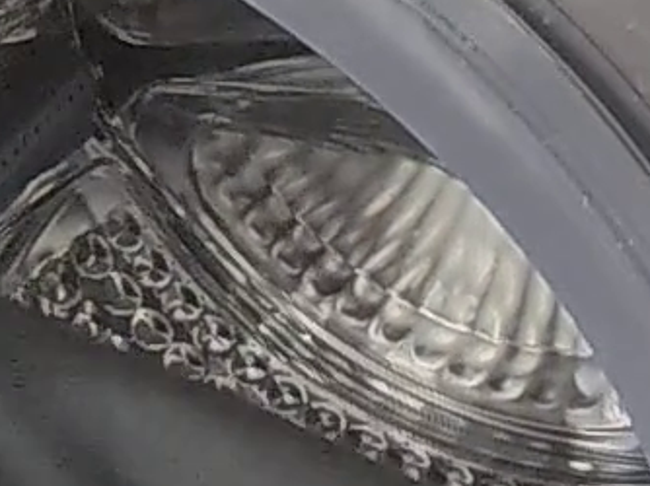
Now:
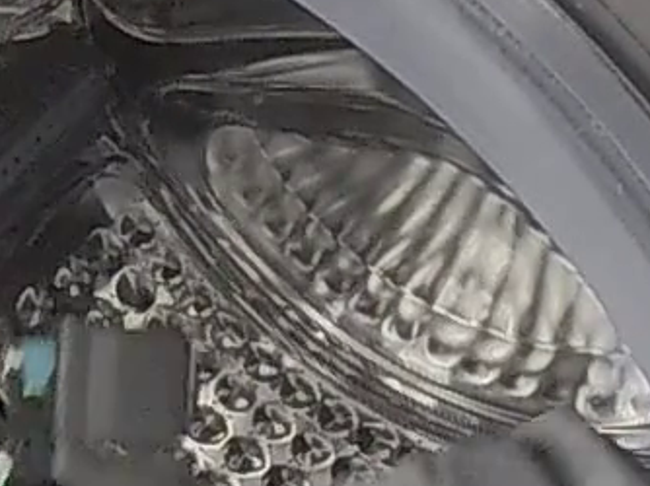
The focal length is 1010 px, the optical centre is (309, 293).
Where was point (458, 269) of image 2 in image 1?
[444, 273]
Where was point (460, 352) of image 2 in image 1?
[446, 355]
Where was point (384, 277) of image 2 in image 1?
[370, 279]
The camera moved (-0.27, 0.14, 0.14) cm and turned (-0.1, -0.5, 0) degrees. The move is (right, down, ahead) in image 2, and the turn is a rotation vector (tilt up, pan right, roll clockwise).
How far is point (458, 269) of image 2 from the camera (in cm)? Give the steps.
Match in image 1: (444, 273)
Lens distortion: small
With the camera's turn undone = (444, 273) rotated by (0.1, 0.5, 0) degrees = (453, 271)
Disparity in x = 453 - 458 = -5 px, too small to triangulate
Estimated depth: about 54.3 cm
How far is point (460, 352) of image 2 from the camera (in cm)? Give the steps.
Match in image 1: (446, 355)
Lens distortion: small
With the camera's turn undone = (446, 355) rotated by (0.1, 0.5, 0) degrees = (455, 353)
Disparity in x = 455 - 460 = -5 px, too small to triangulate
Estimated depth: about 55.6 cm
